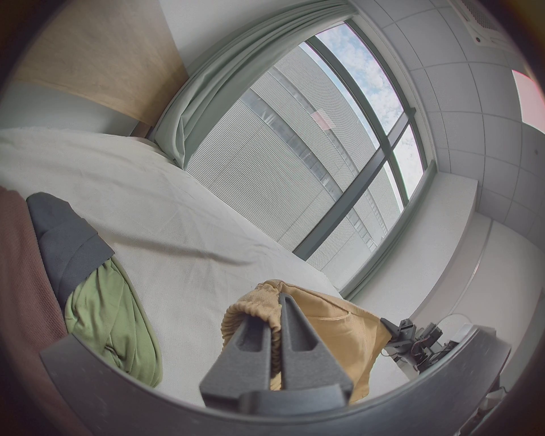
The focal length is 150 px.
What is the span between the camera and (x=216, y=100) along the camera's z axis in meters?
0.708

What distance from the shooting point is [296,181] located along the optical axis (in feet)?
3.980

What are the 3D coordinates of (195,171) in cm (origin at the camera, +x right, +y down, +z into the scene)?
(-52.5, -32.2, 91.9)

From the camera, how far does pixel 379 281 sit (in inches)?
61.65

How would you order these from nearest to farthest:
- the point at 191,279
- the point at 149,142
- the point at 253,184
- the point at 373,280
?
1. the point at 191,279
2. the point at 149,142
3. the point at 253,184
4. the point at 373,280

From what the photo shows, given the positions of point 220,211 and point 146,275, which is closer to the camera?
point 146,275

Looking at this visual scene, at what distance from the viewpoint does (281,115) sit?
3.207 ft

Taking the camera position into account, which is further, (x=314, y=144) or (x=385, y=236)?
(x=385, y=236)

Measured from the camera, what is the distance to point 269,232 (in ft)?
4.240

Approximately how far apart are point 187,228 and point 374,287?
216.9 centimetres

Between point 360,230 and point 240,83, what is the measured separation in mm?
1792

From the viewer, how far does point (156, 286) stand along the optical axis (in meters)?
0.181

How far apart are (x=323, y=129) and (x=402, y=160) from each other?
1.375 metres

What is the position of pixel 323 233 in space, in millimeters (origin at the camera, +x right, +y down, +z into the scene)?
(500, 143, 1376)

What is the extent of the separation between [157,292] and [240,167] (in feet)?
3.197

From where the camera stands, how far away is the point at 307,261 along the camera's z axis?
142.3 centimetres

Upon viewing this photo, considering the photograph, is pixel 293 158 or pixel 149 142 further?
pixel 293 158

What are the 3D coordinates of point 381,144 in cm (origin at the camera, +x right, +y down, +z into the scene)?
(130.5, -88.0, 138.9)

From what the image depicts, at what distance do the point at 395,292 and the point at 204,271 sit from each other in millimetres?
2127

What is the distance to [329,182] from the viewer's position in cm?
133.4

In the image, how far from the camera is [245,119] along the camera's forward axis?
2.976 ft

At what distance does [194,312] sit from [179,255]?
0.130 meters

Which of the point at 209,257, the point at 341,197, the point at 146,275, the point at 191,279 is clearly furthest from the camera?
the point at 341,197
